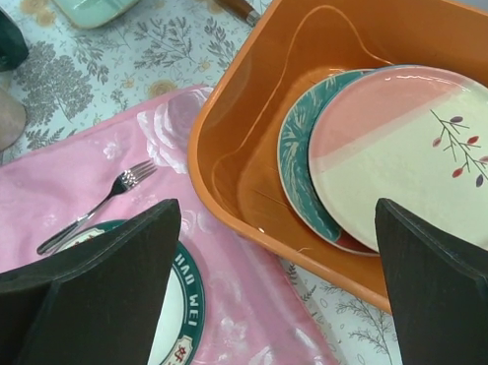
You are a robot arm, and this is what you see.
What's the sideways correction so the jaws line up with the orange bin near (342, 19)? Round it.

7 centimetres to the right

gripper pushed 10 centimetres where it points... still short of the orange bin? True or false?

true

